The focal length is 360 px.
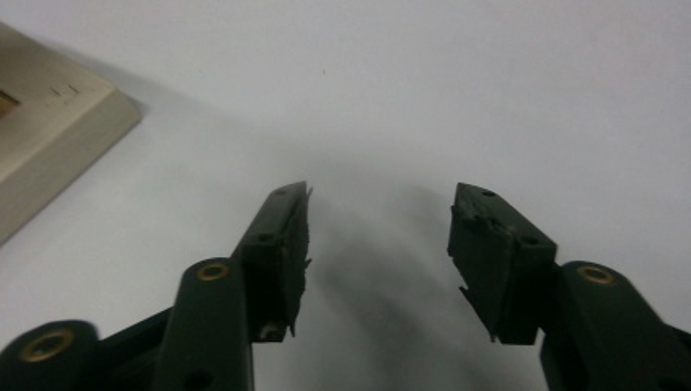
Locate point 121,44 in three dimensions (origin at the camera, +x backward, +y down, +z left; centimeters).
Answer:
(-16.8, -7.2, 10.7)

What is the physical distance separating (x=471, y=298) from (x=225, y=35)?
0.524 feet

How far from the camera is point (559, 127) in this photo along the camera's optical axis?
0.15 meters

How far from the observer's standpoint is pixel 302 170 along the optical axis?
13.6 centimetres

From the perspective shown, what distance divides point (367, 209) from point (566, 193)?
75 millimetres

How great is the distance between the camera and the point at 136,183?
0.13 metres

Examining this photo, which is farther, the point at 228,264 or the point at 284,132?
the point at 284,132

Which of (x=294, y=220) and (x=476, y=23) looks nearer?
(x=294, y=220)

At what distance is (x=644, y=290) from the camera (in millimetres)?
116

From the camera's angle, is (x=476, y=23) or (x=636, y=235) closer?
(x=636, y=235)

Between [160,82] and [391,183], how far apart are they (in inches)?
4.41

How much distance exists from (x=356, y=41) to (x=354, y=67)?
0.69 inches

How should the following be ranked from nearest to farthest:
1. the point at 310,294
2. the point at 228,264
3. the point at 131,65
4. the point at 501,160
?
the point at 228,264 → the point at 310,294 → the point at 501,160 → the point at 131,65

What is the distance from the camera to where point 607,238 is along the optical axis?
124 mm

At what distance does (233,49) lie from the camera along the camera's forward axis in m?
0.17

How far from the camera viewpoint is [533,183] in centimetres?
13.4

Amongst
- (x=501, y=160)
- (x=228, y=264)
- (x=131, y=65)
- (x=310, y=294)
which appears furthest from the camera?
(x=131, y=65)

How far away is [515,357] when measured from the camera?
10.6cm

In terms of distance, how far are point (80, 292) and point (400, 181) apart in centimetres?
11.5

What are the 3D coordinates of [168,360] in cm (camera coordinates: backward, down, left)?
(-4.8, 2.2, 2.4)

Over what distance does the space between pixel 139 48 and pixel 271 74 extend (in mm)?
67

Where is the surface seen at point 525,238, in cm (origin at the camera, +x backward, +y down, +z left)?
(-7.0, 0.9, -3.6)

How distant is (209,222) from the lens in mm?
126
